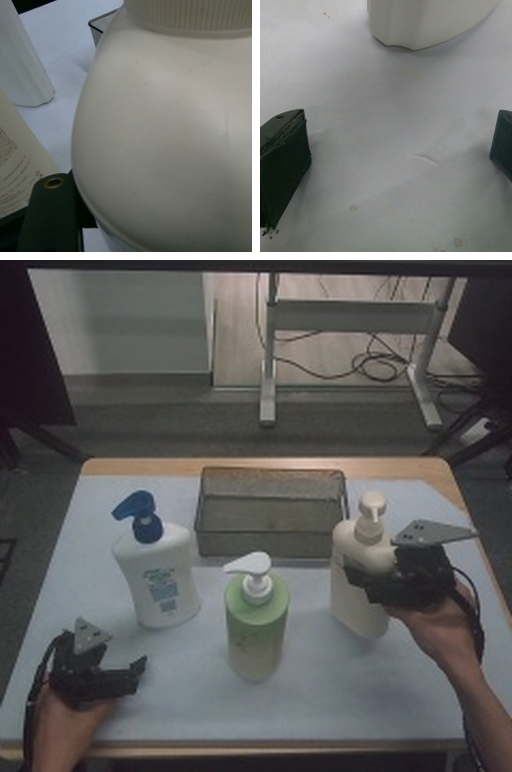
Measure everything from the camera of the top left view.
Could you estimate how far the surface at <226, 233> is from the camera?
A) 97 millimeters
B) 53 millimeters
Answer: B
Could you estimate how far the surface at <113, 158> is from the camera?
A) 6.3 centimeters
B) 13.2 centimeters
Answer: A
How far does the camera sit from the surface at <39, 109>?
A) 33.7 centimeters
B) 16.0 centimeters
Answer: A
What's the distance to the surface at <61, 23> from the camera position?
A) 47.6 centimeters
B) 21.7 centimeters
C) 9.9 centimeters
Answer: A
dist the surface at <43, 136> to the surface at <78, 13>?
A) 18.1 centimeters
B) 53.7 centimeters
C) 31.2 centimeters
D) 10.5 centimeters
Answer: C
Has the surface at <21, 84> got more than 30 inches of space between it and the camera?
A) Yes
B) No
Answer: B
